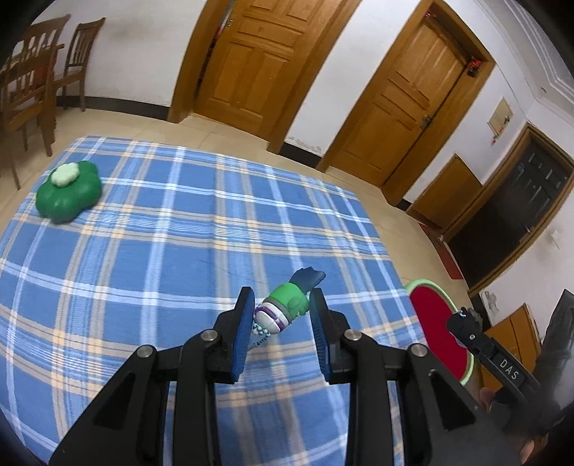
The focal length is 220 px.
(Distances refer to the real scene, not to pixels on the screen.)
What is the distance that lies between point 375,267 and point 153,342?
11.69 inches

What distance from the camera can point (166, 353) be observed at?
2.67 inches

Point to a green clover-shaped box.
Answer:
[68,195]

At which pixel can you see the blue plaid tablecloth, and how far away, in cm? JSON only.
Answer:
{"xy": [161, 233], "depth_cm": 20.1}

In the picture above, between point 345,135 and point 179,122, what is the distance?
1374 mm

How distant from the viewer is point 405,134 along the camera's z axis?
1.781m

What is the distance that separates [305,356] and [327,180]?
1.753 meters

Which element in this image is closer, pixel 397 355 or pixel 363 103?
pixel 397 355

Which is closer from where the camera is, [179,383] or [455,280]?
[179,383]

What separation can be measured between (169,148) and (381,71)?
167.5 cm

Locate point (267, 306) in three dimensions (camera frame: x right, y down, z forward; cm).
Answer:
(-0.9, 3.8, 11.5)

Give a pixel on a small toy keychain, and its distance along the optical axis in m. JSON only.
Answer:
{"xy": [287, 305], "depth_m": 0.117}

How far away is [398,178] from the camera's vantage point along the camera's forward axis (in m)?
2.046

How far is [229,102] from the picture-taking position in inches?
64.39

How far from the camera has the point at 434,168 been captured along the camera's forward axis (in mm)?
1758

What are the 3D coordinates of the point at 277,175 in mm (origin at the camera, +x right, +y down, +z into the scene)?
(-12, -105, 366)

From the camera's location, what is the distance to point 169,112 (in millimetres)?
1400

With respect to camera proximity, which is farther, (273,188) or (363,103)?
(363,103)

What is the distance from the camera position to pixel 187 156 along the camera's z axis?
11.86 inches

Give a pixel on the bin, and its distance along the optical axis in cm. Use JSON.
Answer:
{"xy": [435, 322], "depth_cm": 40.9}

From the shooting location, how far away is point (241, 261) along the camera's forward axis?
8.75 inches
